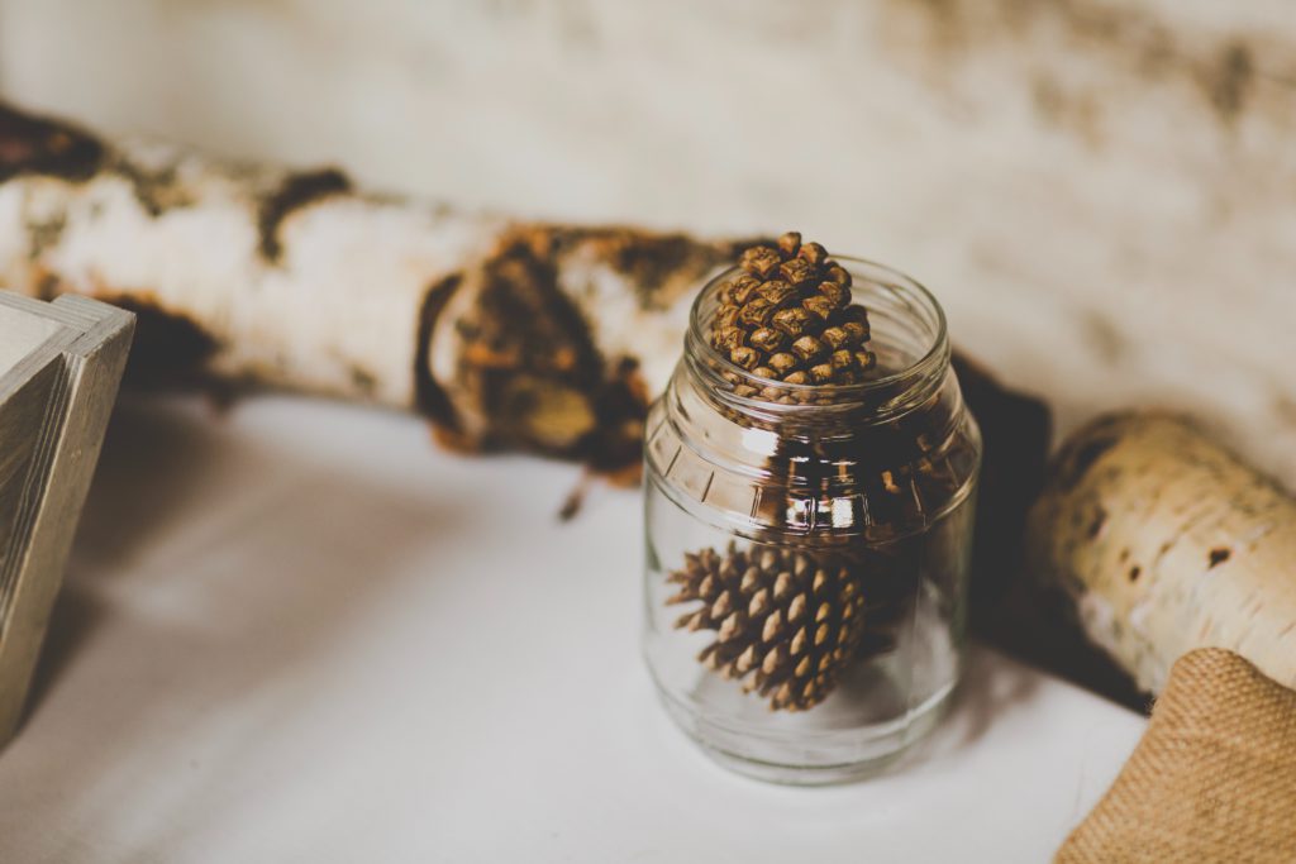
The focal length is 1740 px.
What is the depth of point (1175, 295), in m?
0.598
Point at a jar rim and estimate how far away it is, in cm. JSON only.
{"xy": [828, 390], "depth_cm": 42.5}
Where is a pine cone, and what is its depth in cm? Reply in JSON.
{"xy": [775, 617], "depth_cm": 44.6}
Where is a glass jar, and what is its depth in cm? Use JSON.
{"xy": [810, 544], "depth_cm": 44.4}
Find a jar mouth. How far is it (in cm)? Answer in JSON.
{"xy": [891, 340], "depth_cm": 48.5}
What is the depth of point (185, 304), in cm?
58.2
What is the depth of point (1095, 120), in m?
0.589
